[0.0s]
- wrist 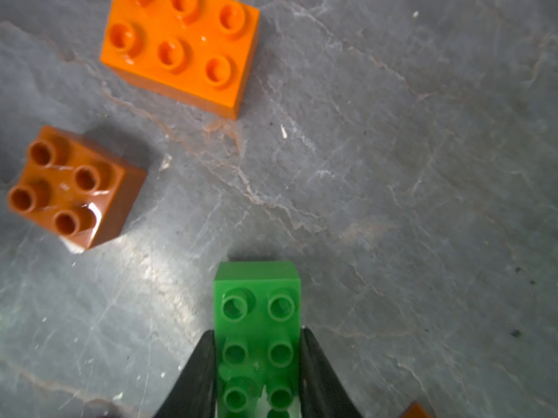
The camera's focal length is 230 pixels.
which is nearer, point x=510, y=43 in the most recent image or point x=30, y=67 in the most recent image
Point x=30, y=67 in the most recent image.
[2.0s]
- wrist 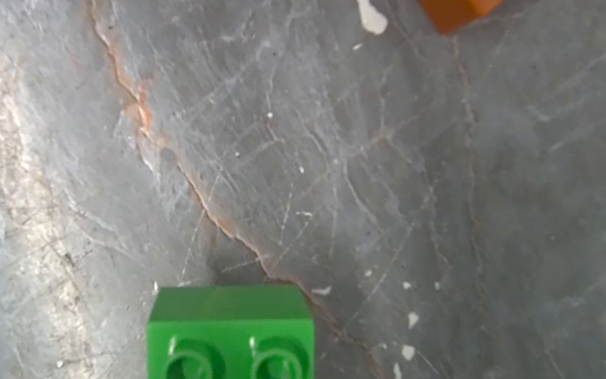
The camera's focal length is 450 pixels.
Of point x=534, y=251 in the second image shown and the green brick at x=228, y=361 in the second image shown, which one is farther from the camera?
Point x=534, y=251 in the second image shown.
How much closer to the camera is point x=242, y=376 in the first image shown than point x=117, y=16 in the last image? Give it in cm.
2.9 cm.
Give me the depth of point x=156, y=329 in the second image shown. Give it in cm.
7.9 cm.
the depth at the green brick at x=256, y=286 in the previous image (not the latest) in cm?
8.2 cm.
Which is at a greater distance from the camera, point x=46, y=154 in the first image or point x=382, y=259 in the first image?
Point x=382, y=259 in the first image.
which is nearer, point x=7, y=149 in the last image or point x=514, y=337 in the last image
Point x=7, y=149 in the last image.
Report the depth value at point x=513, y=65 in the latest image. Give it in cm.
13.3 cm.
